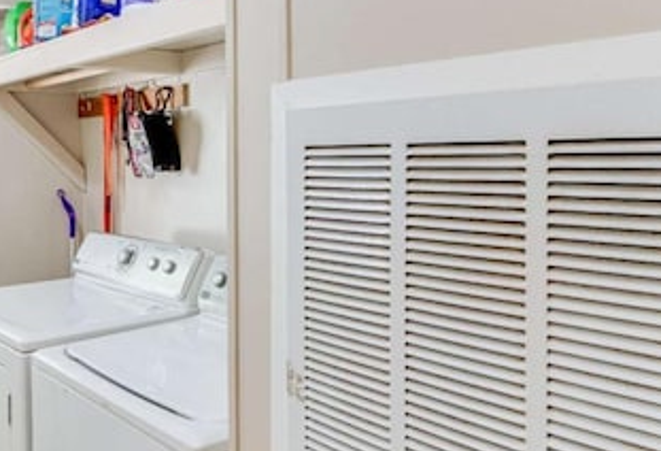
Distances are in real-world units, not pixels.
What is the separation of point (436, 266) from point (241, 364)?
450 millimetres

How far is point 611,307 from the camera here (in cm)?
65

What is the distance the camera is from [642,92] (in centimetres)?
61

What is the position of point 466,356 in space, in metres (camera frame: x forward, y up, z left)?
(0.76, -0.13, -0.14)

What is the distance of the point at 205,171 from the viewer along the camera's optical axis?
2290 mm

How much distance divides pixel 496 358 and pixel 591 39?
332 mm

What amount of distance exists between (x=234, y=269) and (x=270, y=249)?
11 cm

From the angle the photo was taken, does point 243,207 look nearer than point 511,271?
No

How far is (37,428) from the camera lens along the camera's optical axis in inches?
62.8

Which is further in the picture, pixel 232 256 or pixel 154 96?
pixel 154 96

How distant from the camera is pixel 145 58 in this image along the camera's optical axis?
1964mm

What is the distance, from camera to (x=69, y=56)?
192cm

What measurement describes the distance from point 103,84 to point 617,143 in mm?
2400

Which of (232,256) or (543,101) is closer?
(543,101)

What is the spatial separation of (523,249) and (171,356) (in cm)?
115

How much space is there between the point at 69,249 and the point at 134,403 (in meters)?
1.76

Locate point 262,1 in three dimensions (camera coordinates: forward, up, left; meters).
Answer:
(0.95, 0.34, 0.10)

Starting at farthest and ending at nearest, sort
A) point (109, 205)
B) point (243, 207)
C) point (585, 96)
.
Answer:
point (109, 205)
point (243, 207)
point (585, 96)

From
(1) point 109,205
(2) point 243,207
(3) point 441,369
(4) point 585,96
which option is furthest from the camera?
(1) point 109,205

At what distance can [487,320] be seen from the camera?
734mm

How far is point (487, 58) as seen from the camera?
707 millimetres

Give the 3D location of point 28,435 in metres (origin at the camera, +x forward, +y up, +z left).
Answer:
(1.64, -0.54, 0.78)

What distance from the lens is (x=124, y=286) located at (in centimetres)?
224
